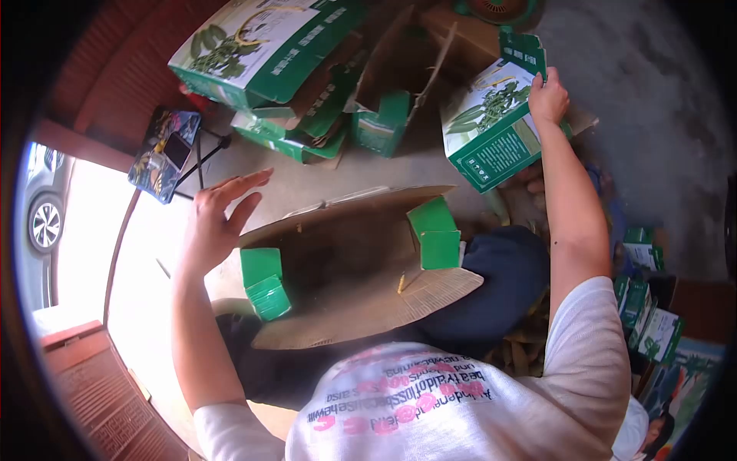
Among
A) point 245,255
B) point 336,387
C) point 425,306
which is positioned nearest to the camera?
point 336,387

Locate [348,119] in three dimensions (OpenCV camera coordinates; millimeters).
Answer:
(-106, -314, 623)

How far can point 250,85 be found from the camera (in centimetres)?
30.8

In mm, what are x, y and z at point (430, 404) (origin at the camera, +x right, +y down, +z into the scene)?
(47, 181, 192)

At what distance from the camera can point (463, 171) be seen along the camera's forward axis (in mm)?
481

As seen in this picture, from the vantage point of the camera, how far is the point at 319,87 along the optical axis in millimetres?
474

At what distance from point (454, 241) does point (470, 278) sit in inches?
3.14

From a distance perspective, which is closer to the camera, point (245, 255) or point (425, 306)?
point (425, 306)

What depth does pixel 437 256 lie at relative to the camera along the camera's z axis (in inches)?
14.99

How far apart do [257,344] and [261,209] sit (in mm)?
535

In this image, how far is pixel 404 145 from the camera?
0.754 meters

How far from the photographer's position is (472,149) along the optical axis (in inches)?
17.03

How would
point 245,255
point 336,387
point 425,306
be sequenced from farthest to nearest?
point 245,255 → point 425,306 → point 336,387

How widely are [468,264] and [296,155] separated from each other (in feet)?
1.712

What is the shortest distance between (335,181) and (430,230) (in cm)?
45.1

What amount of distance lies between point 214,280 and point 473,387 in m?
0.793

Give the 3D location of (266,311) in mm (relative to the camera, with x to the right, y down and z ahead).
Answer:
(-193, 133, 332)

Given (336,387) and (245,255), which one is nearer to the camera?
(336,387)

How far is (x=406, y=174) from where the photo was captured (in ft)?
2.532

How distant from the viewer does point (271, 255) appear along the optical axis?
35.0 cm

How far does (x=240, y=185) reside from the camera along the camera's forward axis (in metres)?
0.208

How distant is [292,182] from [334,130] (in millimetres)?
220
